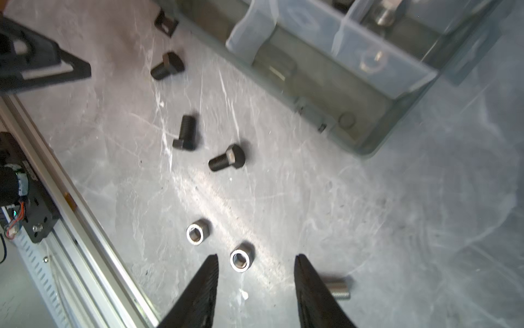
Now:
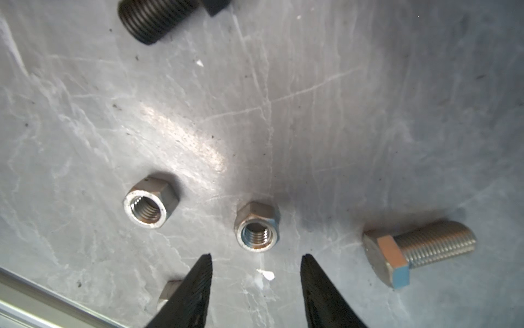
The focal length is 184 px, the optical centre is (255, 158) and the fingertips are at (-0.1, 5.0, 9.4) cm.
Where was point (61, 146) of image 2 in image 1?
[170, 199]
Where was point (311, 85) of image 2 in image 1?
[271, 195]
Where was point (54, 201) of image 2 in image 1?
[157, 222]
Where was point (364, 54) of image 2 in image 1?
[292, 187]
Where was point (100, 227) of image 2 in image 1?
[170, 241]
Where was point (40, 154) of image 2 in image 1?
[161, 200]
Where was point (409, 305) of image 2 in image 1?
out of view
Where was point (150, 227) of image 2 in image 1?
[194, 243]
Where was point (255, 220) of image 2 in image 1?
[241, 252]
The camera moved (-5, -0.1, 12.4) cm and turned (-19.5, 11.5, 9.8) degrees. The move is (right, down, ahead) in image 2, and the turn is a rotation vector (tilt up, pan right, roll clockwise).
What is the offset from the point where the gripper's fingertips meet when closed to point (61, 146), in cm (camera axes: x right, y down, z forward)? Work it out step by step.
Same point in image 1: (170, 199)
Lens distortion: small
Corrected for the turn = (170, 199) rotated by (19.5, -11.5, -9.8) degrees = (128, 155)
Disparity in x = 128 - 61 = 67 px
Pixels from centre = 128 - 255 = -127 px
Depth = (focal length · move right - pixels from centre · move ahead) / disparity = (184 · (-5) - (-127) · 12.4) / 67 = (-920 - (-1574.8)) / 67 = 654.8 / 67 = 9.8 cm
Right of the camera = (x - centre x) · depth / focal length = (61 - 255) · 9.8 / 184 = -10.3 cm
Down from the camera = (y - centre y) · depth / focal length = (146 - 158) · 9.8 / 184 = -0.6 cm
Offset = (right, down, depth) - fingertips = (-10.3, -0.6, 9.8) - (-0.1, 5.0, 9.4) = (-10.2, -5.6, 0.4) cm
Between the fingers? no
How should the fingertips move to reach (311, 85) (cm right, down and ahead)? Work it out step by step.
Same point in image 1: (271, 195)
Lens distortion: small
Corrected for the turn = (271, 195) rotated by (19.5, -11.5, -9.8) degrees = (234, 132)
Disparity in x = 234 - 311 = -77 px
Pixels from centre = 234 - 255 = -21 px
Depth = (focal length · move right - pixels from centre · move ahead) / disparity = (184 · (-5) - (-21) · 12.4) / (-77) = (-920 - (-260.4)) / (-77) = -659.6 / (-77) = 8.6 cm
Right of the camera ≈ 2.6 cm
Down from the camera ≈ -3.2 cm
Offset = (right, down, depth) - fingertips = (2.6, -3.2, 8.6) - (-0.1, 5.0, 9.4) = (2.7, -8.2, -0.8) cm
Between the fingers? no
